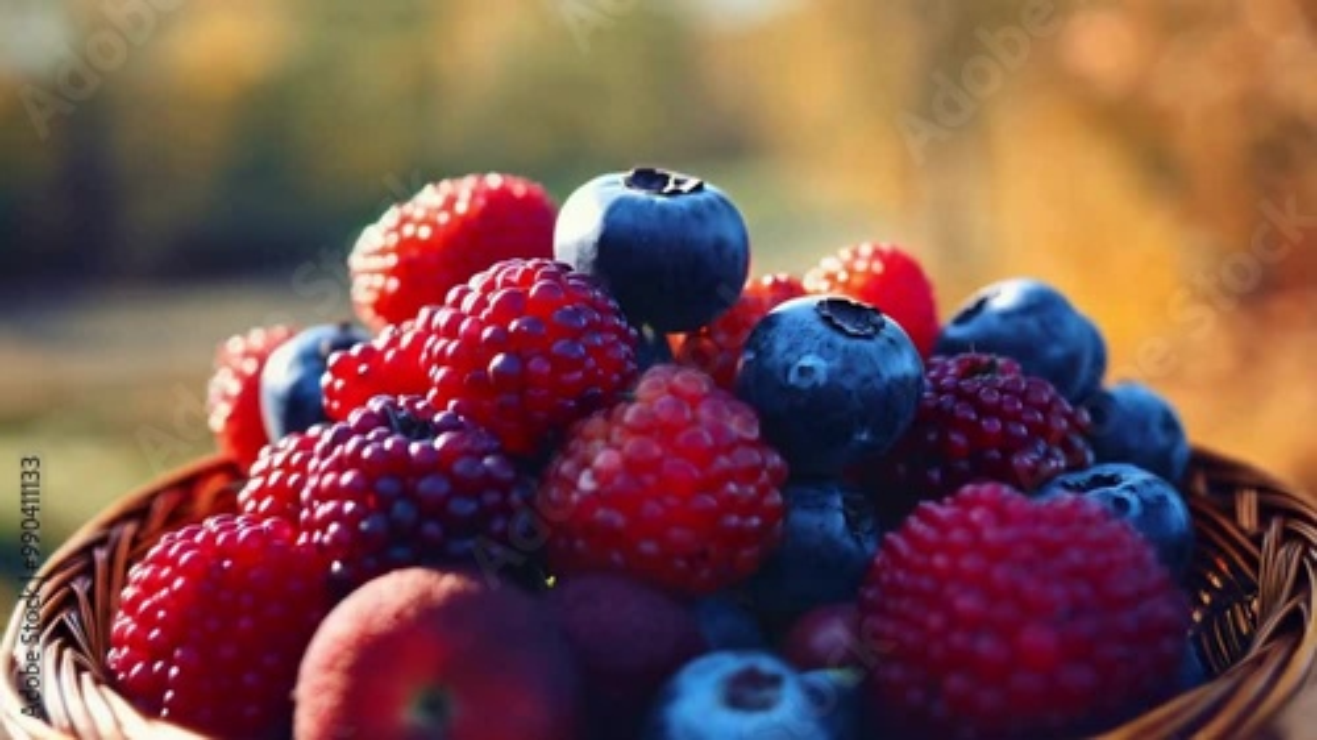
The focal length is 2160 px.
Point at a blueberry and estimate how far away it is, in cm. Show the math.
Pixel: (746, 701)
Edges: (657, 701), (849, 704)
Size in pixels = sqrt((849 - 657)**2 + (704 - 701)**2) = 192 px
Physical size ~ 1.5 cm
Depth = focal length * physical size / size in pixels = 2160 * 1.5 / 192 = 16.9 cm
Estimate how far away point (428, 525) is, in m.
0.178
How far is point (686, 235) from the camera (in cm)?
19.8
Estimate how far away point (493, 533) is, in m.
0.179
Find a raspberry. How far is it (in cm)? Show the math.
Pixel: (1018, 617)
Edges: (862, 617), (1189, 620)
Size in pixels = sqrt((1189 - 862)**2 + (620 - 617)**2) = 327 px
Physical size ~ 2.6 cm
Depth = focal length * physical size / size in pixels = 2160 * 2.6 / 327 = 17.2 cm
